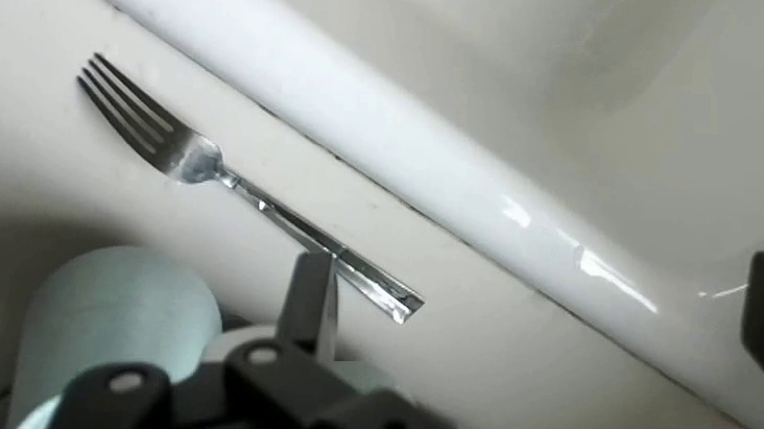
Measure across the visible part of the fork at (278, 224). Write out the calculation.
Physical size ≈ 20.3 cm
Edges: (79, 74), (406, 320)
Apparent size = √((406 - 79)² + (320 - 74)²) = 409 px
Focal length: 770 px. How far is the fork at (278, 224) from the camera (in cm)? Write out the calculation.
Depth = focal length × physical size / apparent size = 770 × 20.3 / 409 = 38.2 cm
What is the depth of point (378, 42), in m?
0.442
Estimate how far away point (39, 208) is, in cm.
37.4
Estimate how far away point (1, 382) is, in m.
0.413
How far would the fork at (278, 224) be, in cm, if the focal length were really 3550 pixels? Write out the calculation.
Depth = focal length × physical size / apparent size = 3550 × 20.3 / 409 = 176.2 cm
